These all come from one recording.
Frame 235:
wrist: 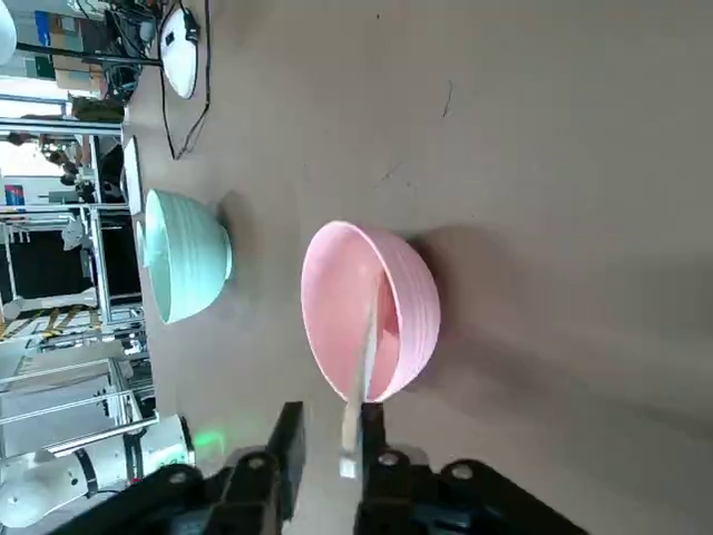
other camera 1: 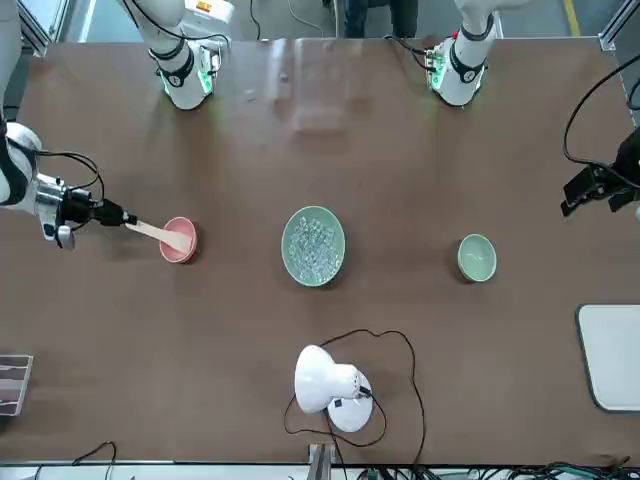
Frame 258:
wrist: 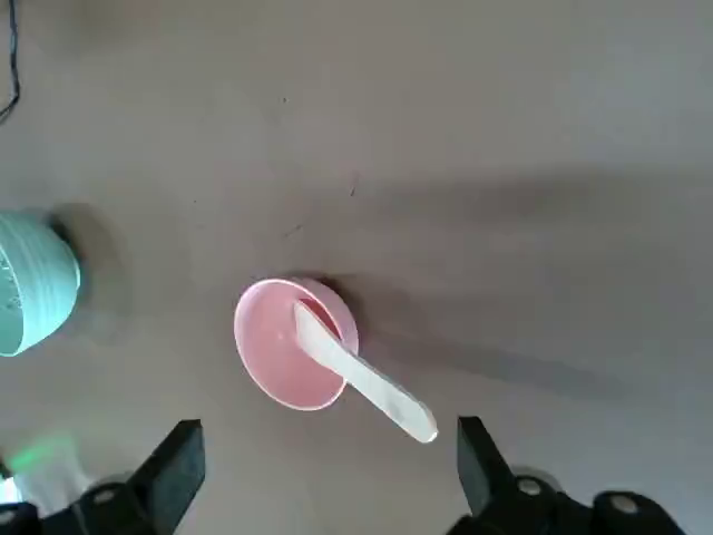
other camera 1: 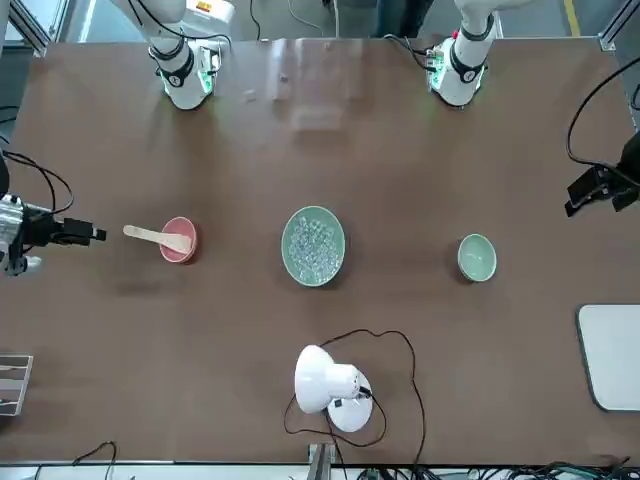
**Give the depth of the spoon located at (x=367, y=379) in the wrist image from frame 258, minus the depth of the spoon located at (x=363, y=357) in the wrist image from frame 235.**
0.067m

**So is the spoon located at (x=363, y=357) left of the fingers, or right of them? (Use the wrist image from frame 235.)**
Right

